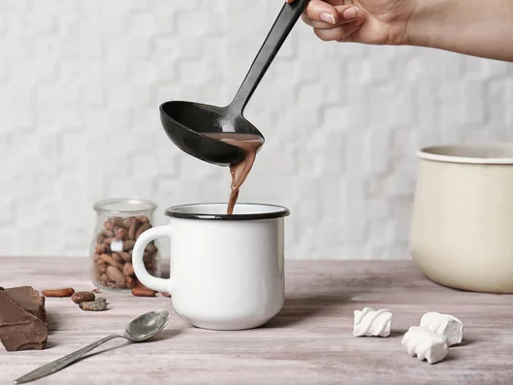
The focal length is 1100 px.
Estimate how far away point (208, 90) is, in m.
1.07
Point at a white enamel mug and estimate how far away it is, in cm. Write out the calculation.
Position in the image: (221, 263)
Endpoints: (134, 251), (283, 272)
Apparent span = sqrt((283 - 134)^2 + (272 - 251)^2) = 150 px
Actual span: about 10.9 cm
Depth = focal length * actual span / apparent span = 1100 * 10.9 / 150 = 79.9 cm
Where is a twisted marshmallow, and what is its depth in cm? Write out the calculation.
Position in the image: (443, 326)
Endpoints: (422, 315), (462, 336)
Apparent span = sqrt((462 - 422)^2 + (336 - 315)^2) = 45 px
Actual span: about 3.1 cm
Depth = focal length * actual span / apparent span = 1100 * 3.1 / 45 = 75.8 cm
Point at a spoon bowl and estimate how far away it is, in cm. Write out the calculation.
Position in the image: (146, 326)
Endpoints: (123, 336), (169, 314)
Apparent span = sqrt((169 - 123)^2 + (336 - 314)^2) = 51 px
Actual span: about 3.7 cm
Depth = focal length * actual span / apparent span = 1100 * 3.7 / 51 = 79.8 cm
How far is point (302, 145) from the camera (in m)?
1.07
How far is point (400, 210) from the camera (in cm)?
109.0
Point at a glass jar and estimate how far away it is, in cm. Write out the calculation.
Position in the image: (120, 242)
Endpoints: (112, 290), (127, 199)
Apparent span = sqrt((127 - 112)^2 + (290 - 199)^2) = 92 px
Actual span: about 7.8 cm
Depth = focal length * actual span / apparent span = 1100 * 7.8 / 92 = 93.3 cm
